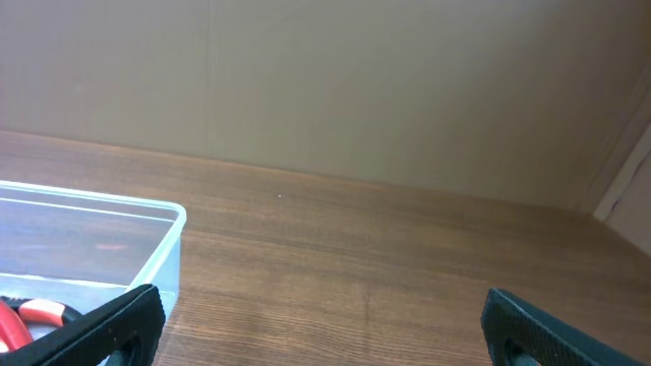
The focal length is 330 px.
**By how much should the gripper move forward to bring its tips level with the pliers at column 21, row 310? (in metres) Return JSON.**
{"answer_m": 0.127}

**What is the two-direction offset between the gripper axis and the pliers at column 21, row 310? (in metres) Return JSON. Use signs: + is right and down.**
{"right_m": -0.248, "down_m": 0.137}

